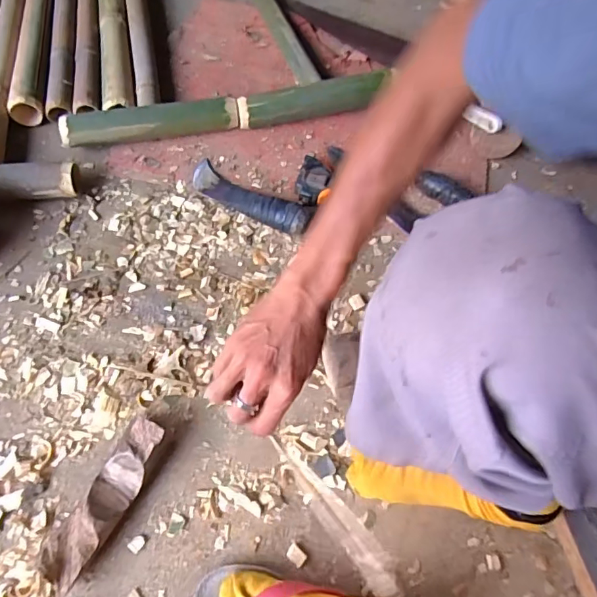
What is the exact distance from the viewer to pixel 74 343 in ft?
1.922

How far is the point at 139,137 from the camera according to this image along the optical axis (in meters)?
0.703

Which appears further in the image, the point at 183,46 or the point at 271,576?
the point at 183,46

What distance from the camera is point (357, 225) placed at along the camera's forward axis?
1.215 feet

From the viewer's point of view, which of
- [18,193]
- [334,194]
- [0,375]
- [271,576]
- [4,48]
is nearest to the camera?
[334,194]

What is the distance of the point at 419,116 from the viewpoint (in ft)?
1.077

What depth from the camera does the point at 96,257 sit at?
2.088ft

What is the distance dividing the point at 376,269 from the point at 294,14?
0.546 metres

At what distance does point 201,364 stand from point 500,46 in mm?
454

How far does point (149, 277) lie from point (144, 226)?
0.081 meters

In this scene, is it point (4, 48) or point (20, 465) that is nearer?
point (20, 465)

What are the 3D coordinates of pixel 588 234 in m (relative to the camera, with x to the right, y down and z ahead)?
(0.108, -0.026, 0.187)

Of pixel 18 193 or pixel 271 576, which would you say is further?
pixel 18 193

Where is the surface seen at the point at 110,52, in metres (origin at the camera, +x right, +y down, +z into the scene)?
(-0.327, -0.431, 0.761)

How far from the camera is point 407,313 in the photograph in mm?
208

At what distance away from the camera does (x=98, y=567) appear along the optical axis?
1.630 ft

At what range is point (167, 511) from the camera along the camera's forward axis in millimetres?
525

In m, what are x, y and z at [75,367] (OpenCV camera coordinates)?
(-0.269, 0.078, 0.570)

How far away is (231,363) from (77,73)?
63.1cm

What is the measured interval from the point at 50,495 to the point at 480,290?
1.690ft

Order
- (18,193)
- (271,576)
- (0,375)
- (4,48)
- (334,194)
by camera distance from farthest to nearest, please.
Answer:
(4,48) > (18,193) > (0,375) > (271,576) > (334,194)

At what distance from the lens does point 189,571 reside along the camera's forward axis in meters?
0.507

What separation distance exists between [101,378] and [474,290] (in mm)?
497
